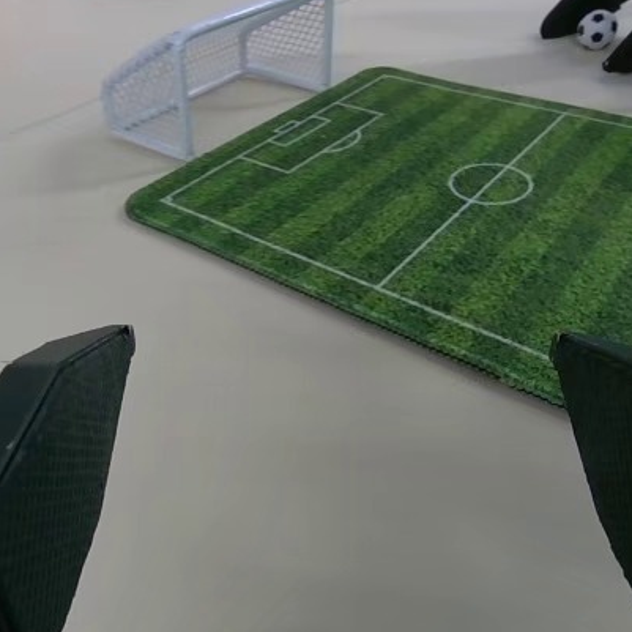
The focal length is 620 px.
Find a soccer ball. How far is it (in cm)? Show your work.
Pixel: (599, 27)
Endpoints: (577, 29), (617, 29)
Apparent size = 617 - 577 = 40 px
Physical size ≈ 2.3 cm
Distance = focal length · physical size / apparent size = 620 · 2.3 / 40 = 35.6 cm
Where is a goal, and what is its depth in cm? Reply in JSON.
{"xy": [234, 54], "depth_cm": 37.0}
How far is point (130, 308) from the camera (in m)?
0.211
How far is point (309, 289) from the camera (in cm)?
20.7
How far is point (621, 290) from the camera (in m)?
0.193
